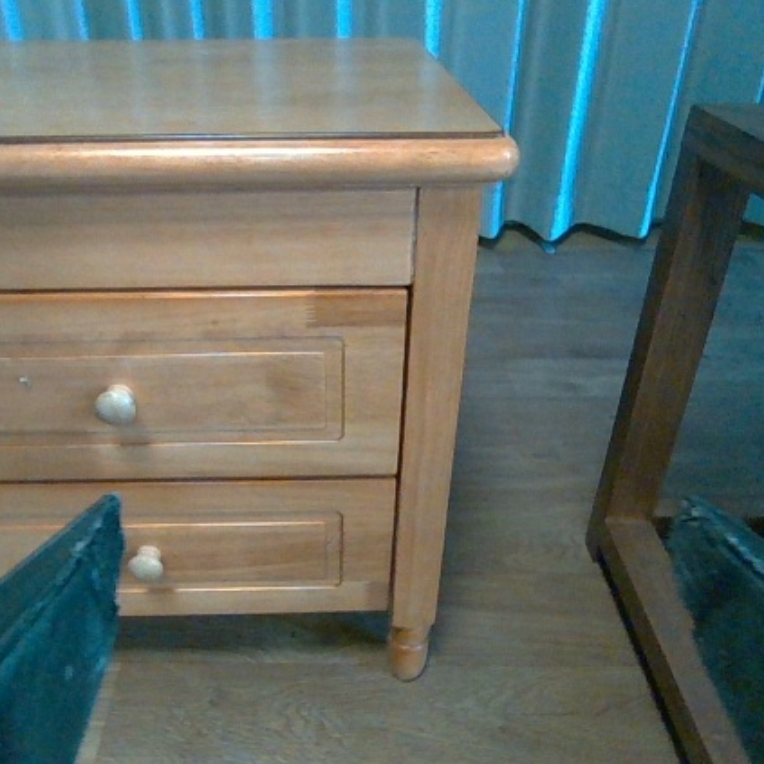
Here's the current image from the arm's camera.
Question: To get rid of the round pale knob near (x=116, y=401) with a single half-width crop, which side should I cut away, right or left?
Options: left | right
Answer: left

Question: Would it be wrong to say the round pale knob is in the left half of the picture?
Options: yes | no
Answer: no

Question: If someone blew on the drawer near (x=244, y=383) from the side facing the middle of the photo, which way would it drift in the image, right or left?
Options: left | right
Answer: left

